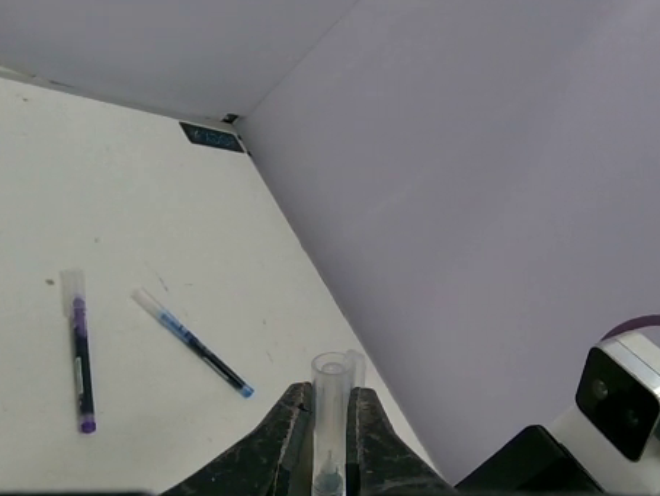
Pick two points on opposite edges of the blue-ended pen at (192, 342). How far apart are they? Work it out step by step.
True size ≈ 14.1 cm
Edge pixels: (136, 291), (250, 395)
Size in the image = √((250 - 136)² + (395 - 291)²) = 154 px
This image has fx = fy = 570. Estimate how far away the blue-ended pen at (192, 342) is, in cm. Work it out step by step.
Distance = focal length · true size / size in the image = 570 · 14.1 / 154 = 52.2 cm
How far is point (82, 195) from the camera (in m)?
0.519
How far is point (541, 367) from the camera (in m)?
0.724
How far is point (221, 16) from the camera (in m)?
0.656
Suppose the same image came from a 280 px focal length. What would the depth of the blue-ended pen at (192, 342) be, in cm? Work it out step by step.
Distance = focal length · true size / size in the image = 280 · 14.1 / 154 = 25.6 cm
